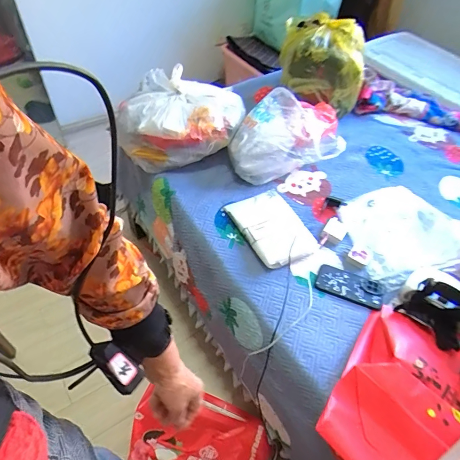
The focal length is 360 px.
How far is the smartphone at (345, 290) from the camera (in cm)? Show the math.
Edge pixels: (316, 276), (383, 298)
True size across the line of sight ≈ 17.6 cm
Apparent size = √((383 - 316)² + (298 - 276)²) = 71 px
Distance = focal length × true size / apparent size = 360 × 17.6 / 71 = 89.2 cm
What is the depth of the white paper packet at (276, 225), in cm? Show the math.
Edge pixels: (250, 197), (296, 261)
True size across the line of sight ≈ 21.8 cm
Apparent size = √((296 - 250)² + (261 - 197)²) = 79 px
Distance = focal length × true size / apparent size = 360 × 21.8 / 79 = 99.3 cm
